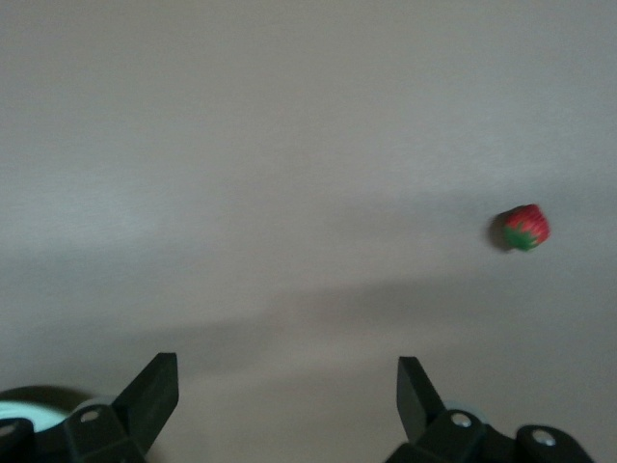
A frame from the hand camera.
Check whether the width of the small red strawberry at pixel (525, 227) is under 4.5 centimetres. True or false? True
